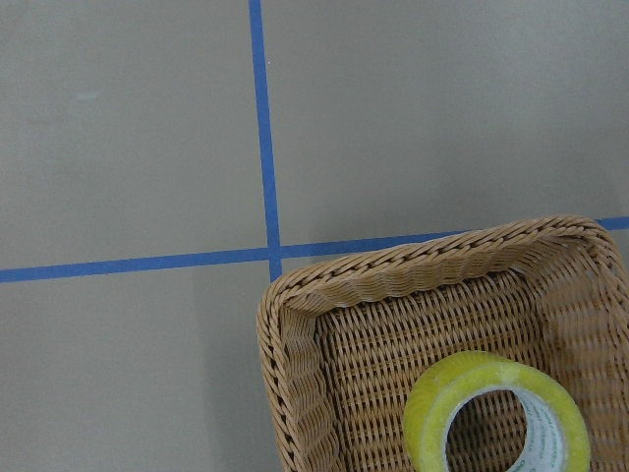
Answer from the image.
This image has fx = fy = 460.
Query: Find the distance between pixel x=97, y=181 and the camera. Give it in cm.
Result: about 37.1cm
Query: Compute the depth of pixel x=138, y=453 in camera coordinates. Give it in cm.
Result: about 34.6cm
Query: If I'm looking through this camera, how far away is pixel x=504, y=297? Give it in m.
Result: about 0.347m
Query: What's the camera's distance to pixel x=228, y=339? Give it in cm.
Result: about 35.7cm
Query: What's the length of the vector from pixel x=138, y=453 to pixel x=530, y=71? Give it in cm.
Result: about 44.4cm
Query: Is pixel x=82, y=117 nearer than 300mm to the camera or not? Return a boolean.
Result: false
